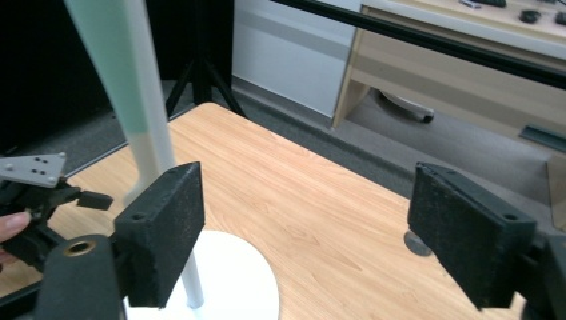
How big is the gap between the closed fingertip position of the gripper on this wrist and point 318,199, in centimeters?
41.9

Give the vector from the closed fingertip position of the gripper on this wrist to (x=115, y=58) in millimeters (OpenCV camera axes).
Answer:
(-88, -55, 25)

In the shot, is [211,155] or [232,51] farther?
[232,51]

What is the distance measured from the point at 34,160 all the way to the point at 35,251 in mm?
97

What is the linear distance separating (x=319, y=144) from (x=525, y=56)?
2.984 ft

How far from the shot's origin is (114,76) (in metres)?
0.143

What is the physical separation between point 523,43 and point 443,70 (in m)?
0.281

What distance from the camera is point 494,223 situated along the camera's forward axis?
66mm

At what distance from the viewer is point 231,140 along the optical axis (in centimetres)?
61.8

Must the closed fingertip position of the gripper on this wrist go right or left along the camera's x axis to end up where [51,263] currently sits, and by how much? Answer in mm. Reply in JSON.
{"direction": "left", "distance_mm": 54}

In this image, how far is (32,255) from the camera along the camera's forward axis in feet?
1.013

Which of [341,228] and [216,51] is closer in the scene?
[341,228]

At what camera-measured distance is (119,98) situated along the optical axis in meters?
0.151

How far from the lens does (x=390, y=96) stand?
1.868m

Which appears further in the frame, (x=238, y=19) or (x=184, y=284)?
(x=238, y=19)

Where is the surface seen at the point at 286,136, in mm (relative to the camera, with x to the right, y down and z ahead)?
(21, -127, 1605)

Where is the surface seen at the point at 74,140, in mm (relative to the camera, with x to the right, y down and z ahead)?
(-1028, -94, 1421)

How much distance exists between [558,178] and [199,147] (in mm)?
1795

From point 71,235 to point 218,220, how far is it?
211 millimetres

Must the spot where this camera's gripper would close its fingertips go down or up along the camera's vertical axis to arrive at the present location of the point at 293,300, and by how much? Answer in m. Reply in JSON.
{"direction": "down", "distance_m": 0.183}

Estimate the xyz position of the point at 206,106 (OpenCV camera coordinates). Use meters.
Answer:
(-0.184, -0.130, 0.701)

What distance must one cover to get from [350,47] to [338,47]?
0.061 m

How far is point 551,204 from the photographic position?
140.1cm

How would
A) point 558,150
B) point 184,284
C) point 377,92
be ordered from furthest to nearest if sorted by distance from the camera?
point 377,92, point 558,150, point 184,284

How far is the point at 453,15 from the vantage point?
1.085 metres

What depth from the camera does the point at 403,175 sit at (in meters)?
1.467

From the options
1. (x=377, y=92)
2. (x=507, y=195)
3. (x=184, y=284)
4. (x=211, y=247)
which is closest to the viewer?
(x=184, y=284)
